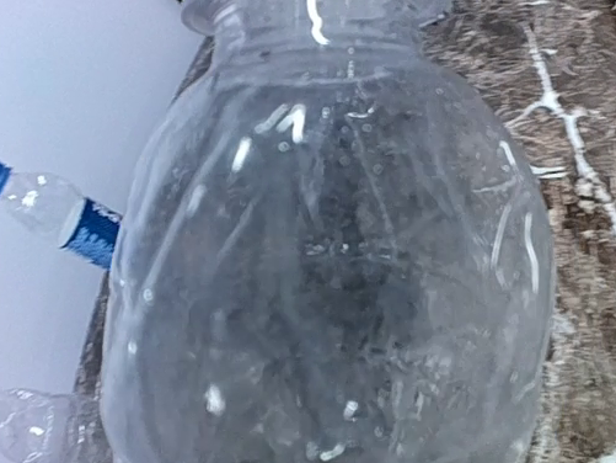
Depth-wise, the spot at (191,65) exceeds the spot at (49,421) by 21.2 inches.
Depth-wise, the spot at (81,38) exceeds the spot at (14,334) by 4.8 inches.
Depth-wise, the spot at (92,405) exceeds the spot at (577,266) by 2.1 inches.
